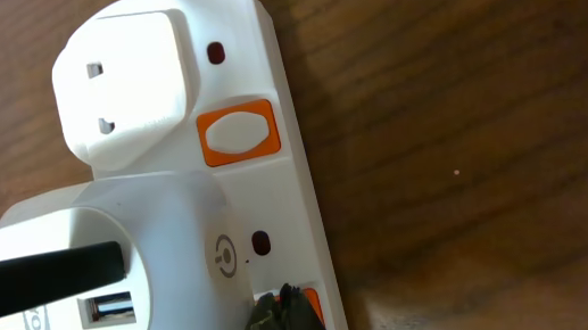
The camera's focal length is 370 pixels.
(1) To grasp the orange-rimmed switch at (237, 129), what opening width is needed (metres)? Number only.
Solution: 0.022
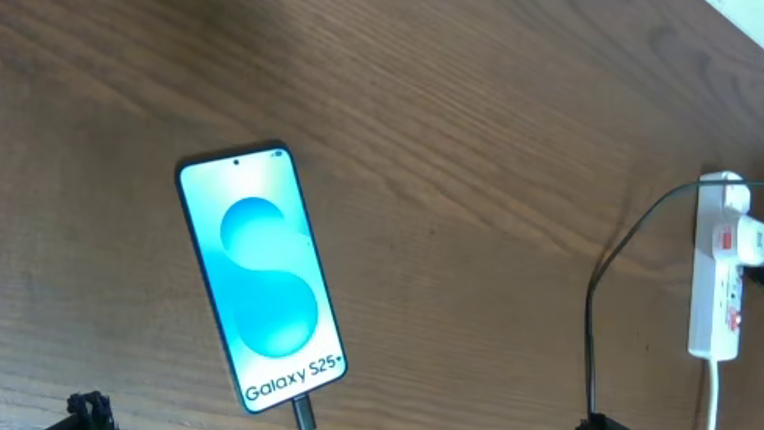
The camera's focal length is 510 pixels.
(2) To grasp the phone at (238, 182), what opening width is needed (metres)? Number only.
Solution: 0.072
